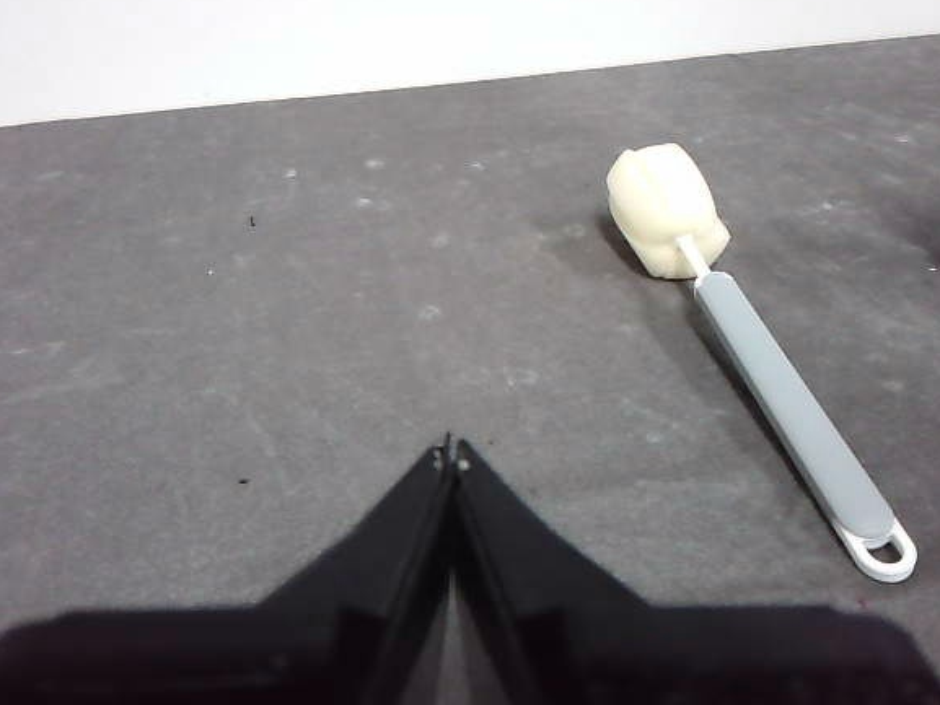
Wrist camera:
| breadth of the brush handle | 1.9 centimeters |
